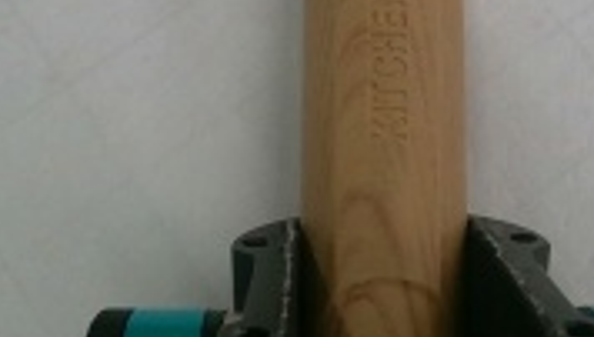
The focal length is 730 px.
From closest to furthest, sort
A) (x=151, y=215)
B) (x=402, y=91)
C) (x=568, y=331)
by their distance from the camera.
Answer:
(x=568, y=331), (x=402, y=91), (x=151, y=215)

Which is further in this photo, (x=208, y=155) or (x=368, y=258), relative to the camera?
(x=208, y=155)

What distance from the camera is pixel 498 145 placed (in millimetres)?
118

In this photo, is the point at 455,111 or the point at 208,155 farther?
the point at 208,155

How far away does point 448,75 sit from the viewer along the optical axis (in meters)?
0.10

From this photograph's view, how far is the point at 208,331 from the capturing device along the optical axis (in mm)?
74

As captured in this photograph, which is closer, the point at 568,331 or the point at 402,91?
the point at 568,331

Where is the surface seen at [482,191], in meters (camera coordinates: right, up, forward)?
(0.030, -0.004, 0.116)

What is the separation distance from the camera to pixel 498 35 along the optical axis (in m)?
0.12

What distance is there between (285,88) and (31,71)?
0.04 metres

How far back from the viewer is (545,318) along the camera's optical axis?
0.221ft

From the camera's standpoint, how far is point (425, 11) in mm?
97

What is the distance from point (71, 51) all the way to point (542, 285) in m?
0.09

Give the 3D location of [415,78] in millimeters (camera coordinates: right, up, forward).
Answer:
(15, 11, 93)

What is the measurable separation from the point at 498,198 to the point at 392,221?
0.04m

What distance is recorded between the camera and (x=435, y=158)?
3.55 inches

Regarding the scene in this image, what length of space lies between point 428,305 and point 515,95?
5.0 cm

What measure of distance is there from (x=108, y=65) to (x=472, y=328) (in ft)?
0.24

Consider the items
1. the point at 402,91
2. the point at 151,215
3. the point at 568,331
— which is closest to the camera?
the point at 568,331

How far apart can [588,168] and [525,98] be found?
15mm

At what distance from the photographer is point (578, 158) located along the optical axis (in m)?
0.12

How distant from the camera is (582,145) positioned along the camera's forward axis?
0.12 m

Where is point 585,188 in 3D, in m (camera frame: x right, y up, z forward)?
(0.046, -0.003, 0.115)
